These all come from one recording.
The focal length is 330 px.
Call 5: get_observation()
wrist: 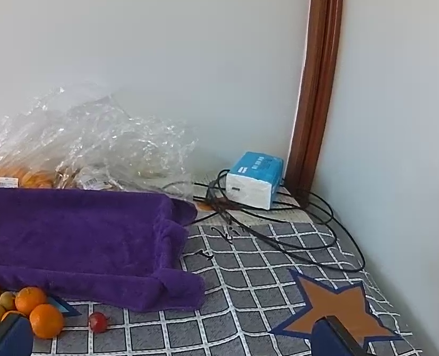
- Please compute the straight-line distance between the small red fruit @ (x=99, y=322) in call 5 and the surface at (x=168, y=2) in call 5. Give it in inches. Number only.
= 22.8
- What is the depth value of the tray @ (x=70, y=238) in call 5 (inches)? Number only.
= 17.8
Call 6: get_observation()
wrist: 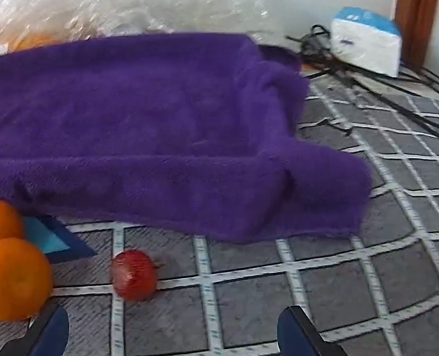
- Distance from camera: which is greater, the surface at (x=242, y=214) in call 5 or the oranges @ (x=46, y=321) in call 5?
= surface at (x=242, y=214) in call 5
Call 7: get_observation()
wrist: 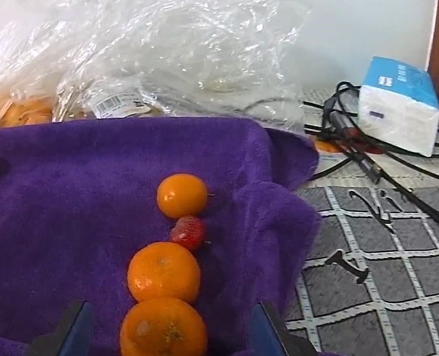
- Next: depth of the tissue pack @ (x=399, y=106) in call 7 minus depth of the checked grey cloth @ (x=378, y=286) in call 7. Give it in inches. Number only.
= 4.3
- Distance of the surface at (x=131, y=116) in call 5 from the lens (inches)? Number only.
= 25.6
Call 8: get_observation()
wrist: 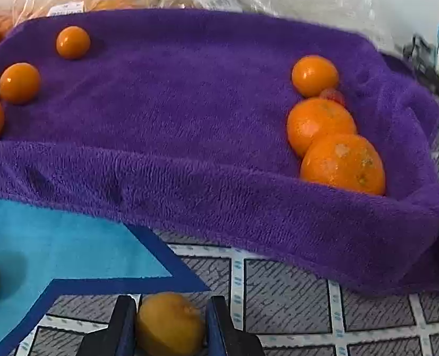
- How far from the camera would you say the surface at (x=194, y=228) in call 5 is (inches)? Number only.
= 20.5
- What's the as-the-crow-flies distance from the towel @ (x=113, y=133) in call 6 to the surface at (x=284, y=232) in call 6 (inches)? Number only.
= 5.5
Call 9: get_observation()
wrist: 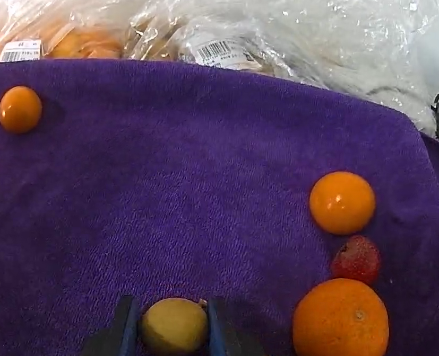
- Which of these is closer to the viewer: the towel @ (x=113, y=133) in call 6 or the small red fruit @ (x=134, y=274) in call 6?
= small red fruit
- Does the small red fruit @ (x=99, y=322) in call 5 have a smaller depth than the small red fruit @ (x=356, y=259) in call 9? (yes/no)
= No
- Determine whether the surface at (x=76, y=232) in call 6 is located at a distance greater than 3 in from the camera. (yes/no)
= Yes
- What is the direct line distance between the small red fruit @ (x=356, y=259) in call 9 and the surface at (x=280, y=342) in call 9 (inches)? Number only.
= 1.9
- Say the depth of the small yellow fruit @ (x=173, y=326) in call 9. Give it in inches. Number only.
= 3.9
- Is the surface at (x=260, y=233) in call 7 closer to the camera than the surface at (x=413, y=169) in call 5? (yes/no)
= Yes
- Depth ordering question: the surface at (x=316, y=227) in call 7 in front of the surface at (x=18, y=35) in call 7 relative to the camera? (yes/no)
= Yes
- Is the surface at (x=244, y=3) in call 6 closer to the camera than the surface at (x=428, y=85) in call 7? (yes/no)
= No
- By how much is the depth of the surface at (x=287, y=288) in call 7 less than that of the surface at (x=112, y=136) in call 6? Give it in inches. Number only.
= 2.4
